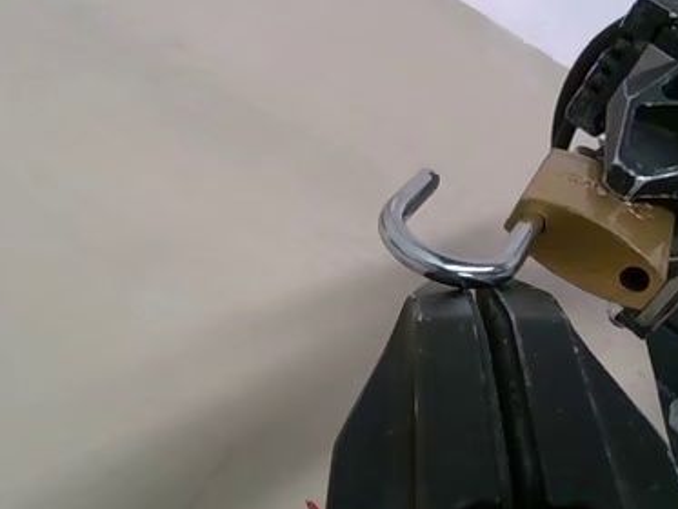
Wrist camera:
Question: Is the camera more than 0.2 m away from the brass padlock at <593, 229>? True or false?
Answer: false

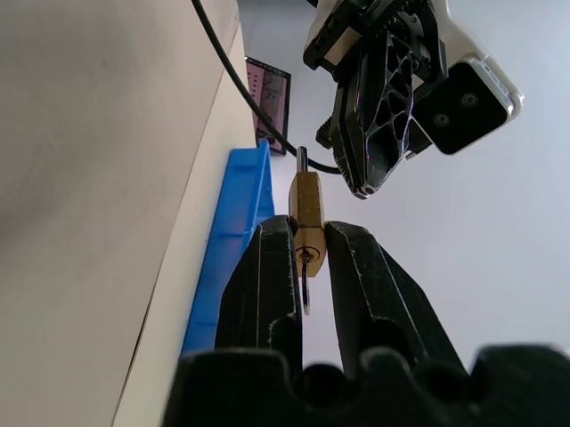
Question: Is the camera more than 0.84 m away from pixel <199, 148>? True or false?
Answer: false

